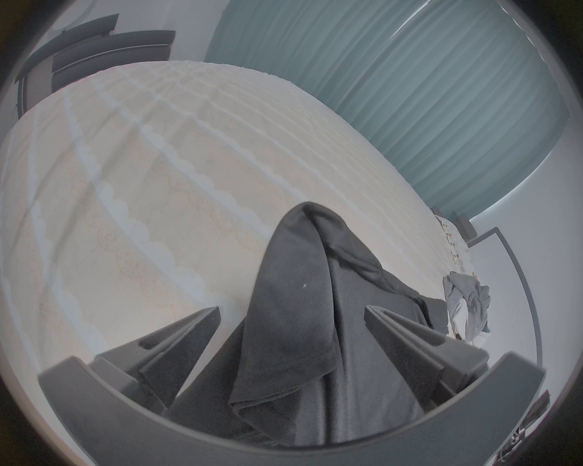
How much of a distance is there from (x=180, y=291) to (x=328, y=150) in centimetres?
37.6

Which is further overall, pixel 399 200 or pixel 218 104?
pixel 399 200

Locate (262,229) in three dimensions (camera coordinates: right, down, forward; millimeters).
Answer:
(-26, -2, 143)

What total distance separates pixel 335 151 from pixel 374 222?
0.700 ft

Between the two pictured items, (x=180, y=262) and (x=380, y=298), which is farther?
(x=380, y=298)

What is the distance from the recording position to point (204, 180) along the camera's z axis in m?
0.136

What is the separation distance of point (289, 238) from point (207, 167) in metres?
0.112

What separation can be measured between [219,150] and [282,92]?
55.6 cm

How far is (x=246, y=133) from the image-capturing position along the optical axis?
211 mm

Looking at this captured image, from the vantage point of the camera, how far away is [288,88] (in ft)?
2.095

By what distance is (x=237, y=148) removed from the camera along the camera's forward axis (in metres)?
0.183

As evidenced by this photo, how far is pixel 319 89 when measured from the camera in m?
1.017

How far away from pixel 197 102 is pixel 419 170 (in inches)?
61.85

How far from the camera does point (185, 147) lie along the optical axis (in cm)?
14.3

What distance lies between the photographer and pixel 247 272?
11.6 cm

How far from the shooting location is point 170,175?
4.71 inches

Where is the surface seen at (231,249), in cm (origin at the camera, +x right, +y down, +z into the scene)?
(-4.6, 1.3, 11.9)

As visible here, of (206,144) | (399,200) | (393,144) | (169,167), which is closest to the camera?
(169,167)

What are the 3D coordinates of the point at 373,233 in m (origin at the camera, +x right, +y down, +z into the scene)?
(0.137, 0.002, 0.244)

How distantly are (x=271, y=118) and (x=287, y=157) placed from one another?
140mm

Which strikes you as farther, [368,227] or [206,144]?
[368,227]

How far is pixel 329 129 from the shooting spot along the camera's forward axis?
476 mm

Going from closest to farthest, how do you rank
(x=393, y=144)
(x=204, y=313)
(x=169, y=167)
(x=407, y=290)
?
(x=204, y=313) < (x=169, y=167) < (x=407, y=290) < (x=393, y=144)
